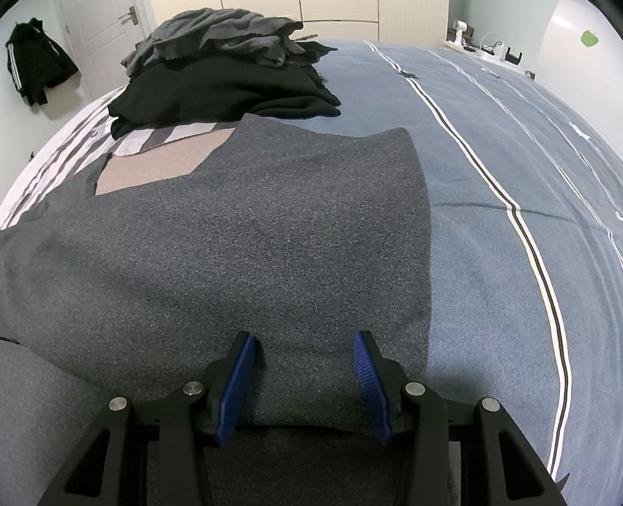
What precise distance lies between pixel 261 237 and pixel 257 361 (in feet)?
0.209

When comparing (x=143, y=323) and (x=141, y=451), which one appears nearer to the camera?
(x=141, y=451)

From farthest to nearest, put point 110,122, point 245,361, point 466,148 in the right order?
1. point 110,122
2. point 466,148
3. point 245,361

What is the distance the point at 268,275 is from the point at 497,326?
128 millimetres

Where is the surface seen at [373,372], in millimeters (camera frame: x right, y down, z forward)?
(22, 41, 82)

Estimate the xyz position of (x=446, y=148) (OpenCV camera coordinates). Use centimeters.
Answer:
(13.5, -10.7, 22.6)

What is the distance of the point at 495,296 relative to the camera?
0.415ft

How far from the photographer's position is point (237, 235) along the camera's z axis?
14.0 cm

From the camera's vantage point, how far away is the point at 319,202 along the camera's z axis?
149 millimetres

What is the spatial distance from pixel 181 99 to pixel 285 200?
237 mm

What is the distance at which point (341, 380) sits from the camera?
0.103 meters

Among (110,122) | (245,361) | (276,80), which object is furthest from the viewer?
(110,122)

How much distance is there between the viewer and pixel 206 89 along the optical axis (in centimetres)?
25.2

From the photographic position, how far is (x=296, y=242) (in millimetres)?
136

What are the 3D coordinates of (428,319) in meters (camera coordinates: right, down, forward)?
(0.059, 0.032, 0.120)

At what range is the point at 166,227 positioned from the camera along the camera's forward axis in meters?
0.145

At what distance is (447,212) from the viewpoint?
0.555ft

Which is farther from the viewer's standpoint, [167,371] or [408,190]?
[408,190]

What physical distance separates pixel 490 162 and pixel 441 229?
0.133 m

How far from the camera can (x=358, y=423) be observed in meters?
0.092

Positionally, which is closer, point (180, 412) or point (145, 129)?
point (180, 412)

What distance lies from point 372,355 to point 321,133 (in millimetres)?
203
